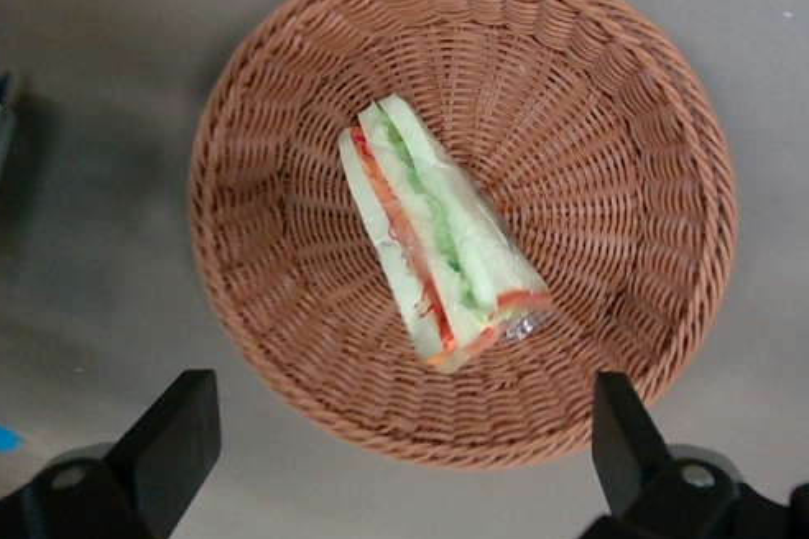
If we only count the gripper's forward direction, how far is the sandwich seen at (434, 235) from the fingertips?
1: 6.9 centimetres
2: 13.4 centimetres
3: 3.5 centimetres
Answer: 2
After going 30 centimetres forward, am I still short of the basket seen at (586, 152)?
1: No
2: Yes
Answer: 1
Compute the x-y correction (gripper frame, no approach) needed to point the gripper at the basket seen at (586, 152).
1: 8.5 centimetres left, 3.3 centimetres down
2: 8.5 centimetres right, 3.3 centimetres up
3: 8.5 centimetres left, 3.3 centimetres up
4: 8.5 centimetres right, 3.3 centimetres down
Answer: 2
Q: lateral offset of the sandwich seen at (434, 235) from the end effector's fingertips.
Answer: 0.2 centimetres right.
